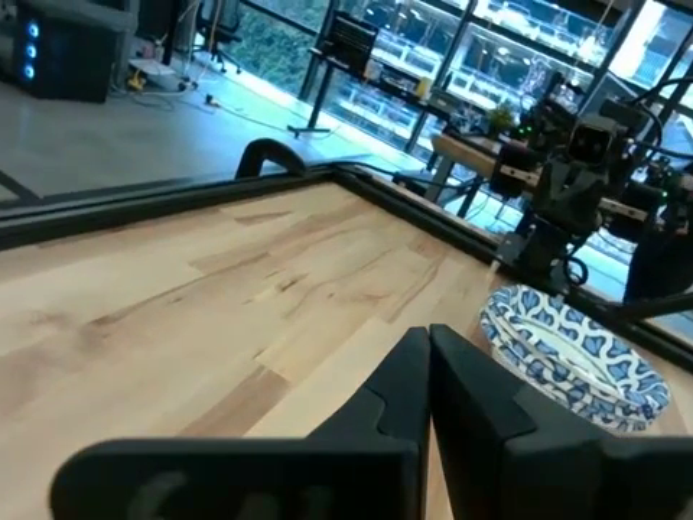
1. Do the fingers need to come up or go down in the wrist cam's view to aim at the bowl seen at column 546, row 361? Return JSON.
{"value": "down"}
2. what depth is the bowl at
Use millimeters. Return JSON.
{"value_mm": 381}
3. Checking alignment with the bowl: does the arm go left or right? Return JSON.
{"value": "right"}
